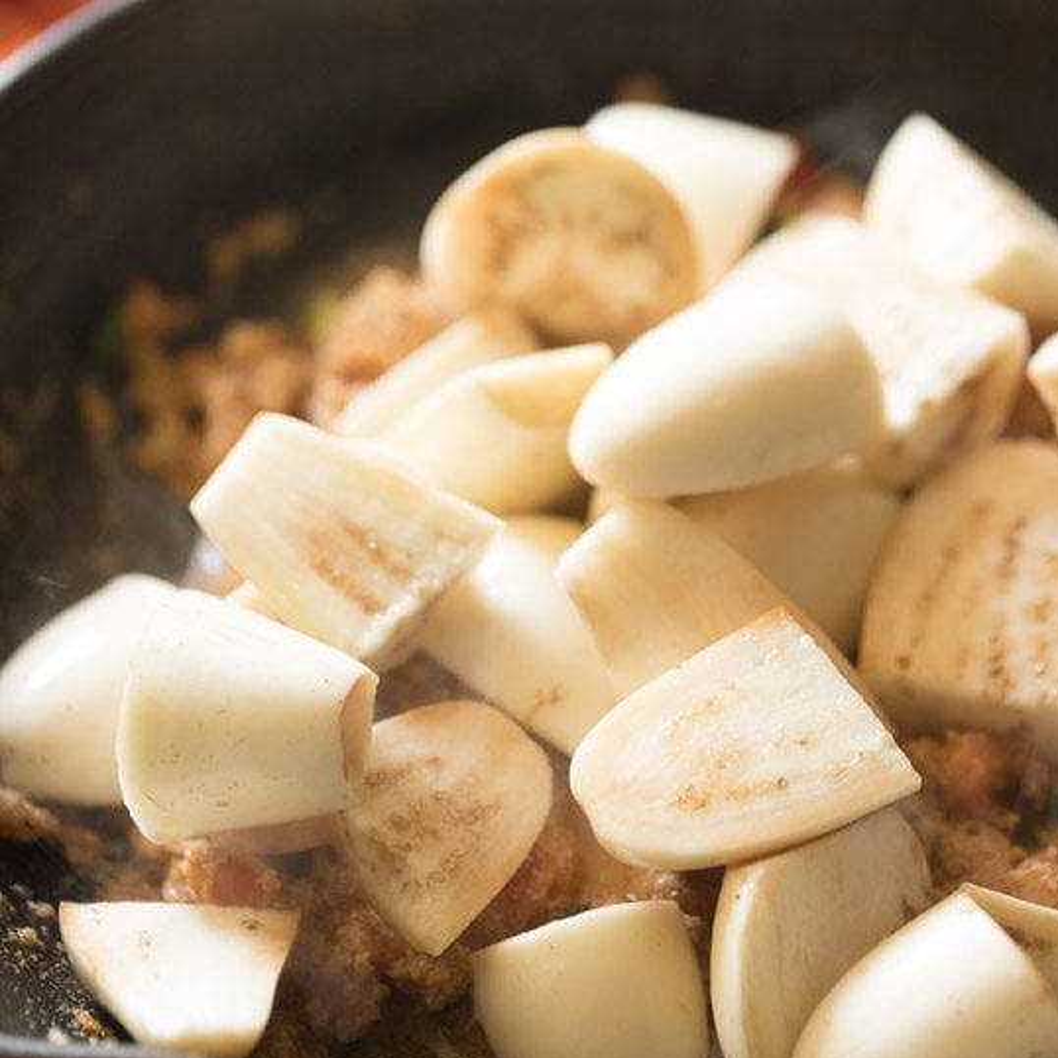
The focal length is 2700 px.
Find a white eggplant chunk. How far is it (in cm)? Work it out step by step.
Pixel: (738, 756)
Opposite edges: (577, 799), (880, 720)
Apparent span = sqrt((880 - 577)^2 + (799 - 720)^2) = 313 px
Real span ≈ 4.3 cm
Distance from the camera = focal length * real span / apparent span = 2700 * 4.3 / 313 = 37.1 cm
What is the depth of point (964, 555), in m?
0.412
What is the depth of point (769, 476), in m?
0.399
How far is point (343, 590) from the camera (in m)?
0.387
